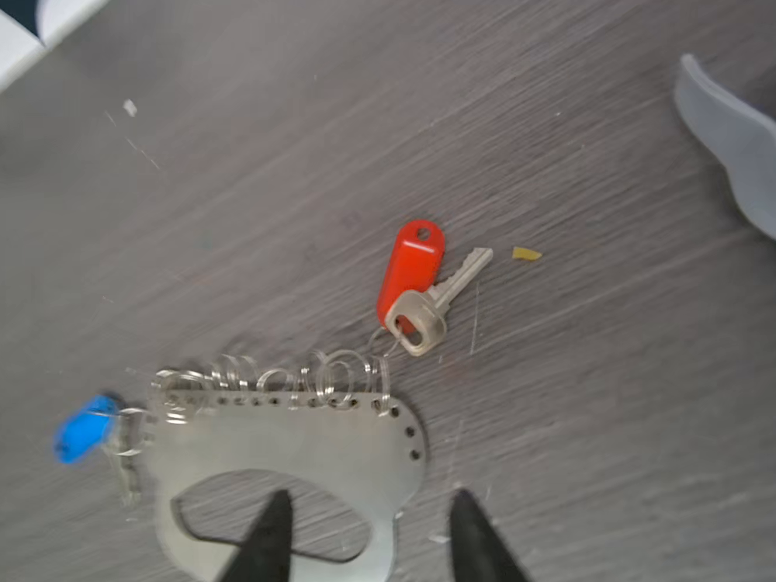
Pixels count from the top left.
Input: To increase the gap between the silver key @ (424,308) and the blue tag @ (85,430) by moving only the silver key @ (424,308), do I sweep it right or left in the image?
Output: right
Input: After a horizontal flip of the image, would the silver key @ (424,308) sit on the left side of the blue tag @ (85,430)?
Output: yes
